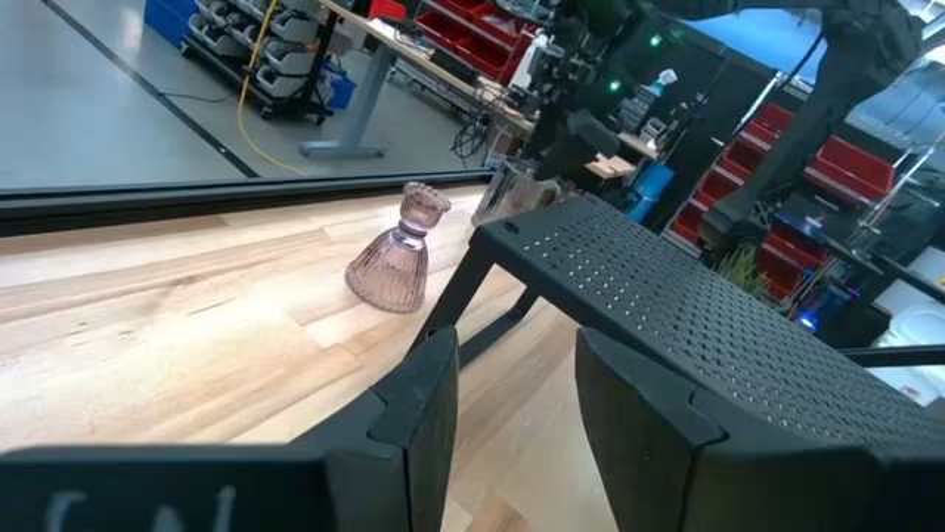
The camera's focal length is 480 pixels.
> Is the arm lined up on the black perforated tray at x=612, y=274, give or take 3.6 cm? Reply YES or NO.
NO.
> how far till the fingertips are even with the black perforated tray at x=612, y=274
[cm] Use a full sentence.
The approach-axis offset between the TCP and the black perforated tray at x=612, y=274 is 15.1 cm.
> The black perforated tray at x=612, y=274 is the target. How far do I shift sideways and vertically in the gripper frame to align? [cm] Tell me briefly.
Go 6.4 cm to the right and 3.6 cm down.
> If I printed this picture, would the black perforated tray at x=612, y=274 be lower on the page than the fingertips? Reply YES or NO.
NO.
